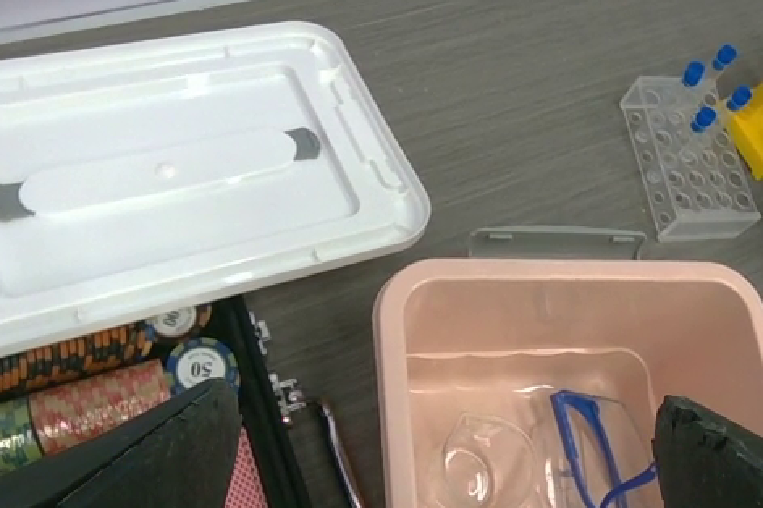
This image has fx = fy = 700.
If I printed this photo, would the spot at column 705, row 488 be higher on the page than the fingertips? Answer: no
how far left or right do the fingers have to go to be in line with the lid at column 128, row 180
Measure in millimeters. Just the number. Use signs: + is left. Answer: +204
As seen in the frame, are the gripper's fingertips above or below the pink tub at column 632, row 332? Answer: below
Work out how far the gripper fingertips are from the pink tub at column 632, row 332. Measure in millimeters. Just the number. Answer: 313
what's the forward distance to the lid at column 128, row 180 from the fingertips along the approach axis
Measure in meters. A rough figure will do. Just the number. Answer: 0.27
